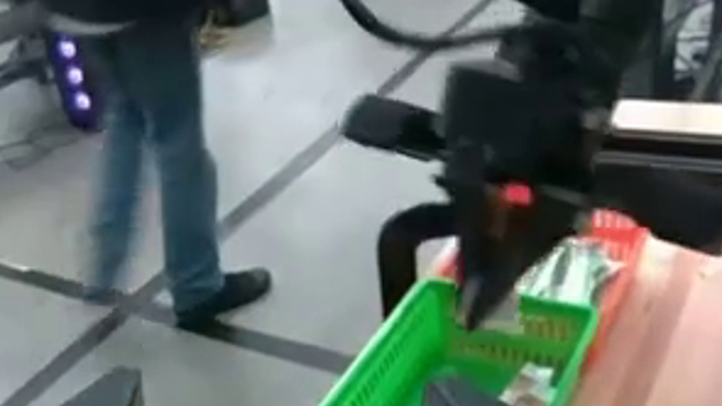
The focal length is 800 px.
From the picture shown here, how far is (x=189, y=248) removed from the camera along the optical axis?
2.004 metres

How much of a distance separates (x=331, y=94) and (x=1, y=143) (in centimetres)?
152.5

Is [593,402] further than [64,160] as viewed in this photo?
No

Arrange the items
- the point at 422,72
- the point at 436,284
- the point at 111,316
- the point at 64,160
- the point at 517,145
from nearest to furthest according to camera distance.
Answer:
the point at 517,145, the point at 436,284, the point at 111,316, the point at 64,160, the point at 422,72

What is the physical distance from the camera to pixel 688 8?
225.1cm

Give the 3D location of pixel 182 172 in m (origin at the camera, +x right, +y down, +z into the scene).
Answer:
(-0.436, -0.075, 1.909)

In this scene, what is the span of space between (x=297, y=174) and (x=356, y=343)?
998 millimetres

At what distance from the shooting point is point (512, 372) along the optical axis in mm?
530

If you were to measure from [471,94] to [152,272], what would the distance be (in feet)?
6.956

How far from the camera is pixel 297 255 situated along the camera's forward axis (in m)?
2.349

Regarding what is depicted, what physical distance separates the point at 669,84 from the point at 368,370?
1.769 metres

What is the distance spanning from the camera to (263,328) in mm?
2041

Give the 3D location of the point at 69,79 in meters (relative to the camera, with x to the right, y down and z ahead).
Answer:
(-1.282, -0.551, 3.406)

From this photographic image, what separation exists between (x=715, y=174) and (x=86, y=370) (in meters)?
1.658

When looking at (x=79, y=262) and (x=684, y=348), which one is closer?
(x=684, y=348)

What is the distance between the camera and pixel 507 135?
0.369 metres

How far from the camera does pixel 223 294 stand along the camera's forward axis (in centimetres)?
212.0

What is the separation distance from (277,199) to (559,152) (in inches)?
92.35

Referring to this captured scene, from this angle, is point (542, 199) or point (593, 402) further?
point (593, 402)

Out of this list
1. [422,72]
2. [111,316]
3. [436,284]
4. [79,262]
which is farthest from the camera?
[422,72]

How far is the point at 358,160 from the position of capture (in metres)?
2.885

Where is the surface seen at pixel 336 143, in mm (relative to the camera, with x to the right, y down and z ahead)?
(-101, -219, 3025)

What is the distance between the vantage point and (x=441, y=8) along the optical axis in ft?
13.881
